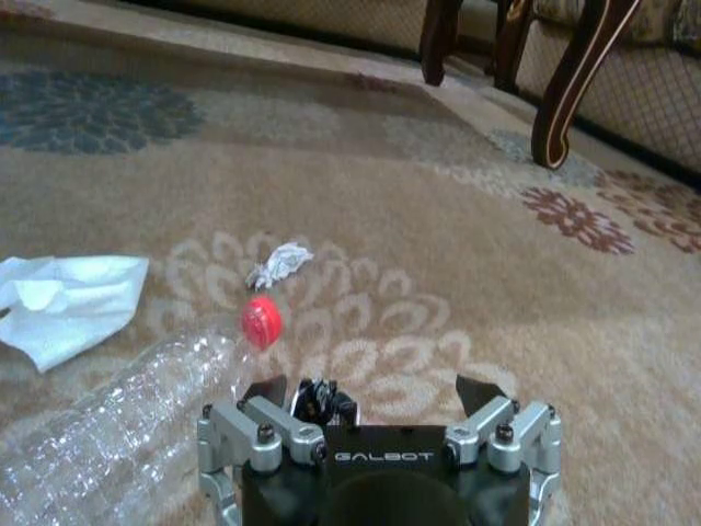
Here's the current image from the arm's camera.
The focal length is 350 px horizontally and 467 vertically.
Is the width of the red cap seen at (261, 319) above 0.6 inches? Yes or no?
Yes
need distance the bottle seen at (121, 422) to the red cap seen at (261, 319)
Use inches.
That's roughly 4.1 inches.
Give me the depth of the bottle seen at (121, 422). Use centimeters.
Looks like 21.3 centimeters.
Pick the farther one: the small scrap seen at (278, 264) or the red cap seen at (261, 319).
The small scrap is more distant.
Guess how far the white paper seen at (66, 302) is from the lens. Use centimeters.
The white paper seen at (66, 302) sits about 25.6 centimeters away.
